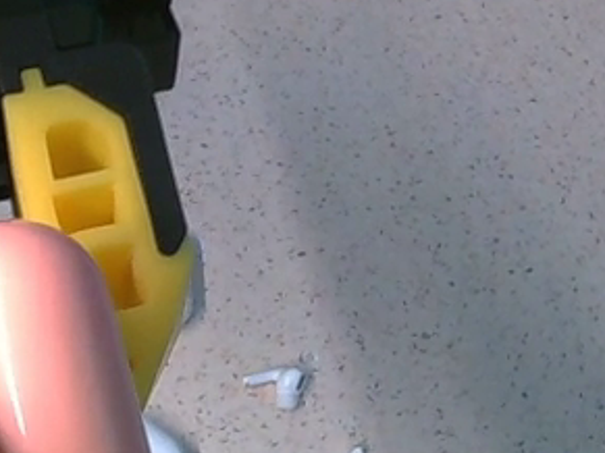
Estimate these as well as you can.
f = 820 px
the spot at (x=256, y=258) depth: 48.4 centimeters
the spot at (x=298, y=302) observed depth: 47.5 centimeters
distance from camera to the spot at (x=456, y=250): 50.9 centimeters
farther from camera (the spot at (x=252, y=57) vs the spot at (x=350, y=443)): the spot at (x=252, y=57)
